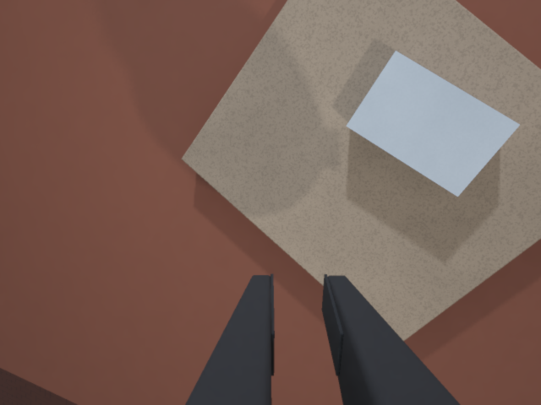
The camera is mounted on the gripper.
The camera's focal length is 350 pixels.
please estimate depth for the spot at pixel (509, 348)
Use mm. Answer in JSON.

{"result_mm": 202}

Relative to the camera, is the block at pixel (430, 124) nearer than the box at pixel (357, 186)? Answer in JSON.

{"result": true}

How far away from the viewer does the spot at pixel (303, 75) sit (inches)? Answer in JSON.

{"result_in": 6.9}

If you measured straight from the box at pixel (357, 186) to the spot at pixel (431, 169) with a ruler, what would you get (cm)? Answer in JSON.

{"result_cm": 4.1}

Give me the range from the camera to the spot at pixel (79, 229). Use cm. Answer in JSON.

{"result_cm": 27.5}

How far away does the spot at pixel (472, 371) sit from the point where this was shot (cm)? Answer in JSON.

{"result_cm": 21.2}

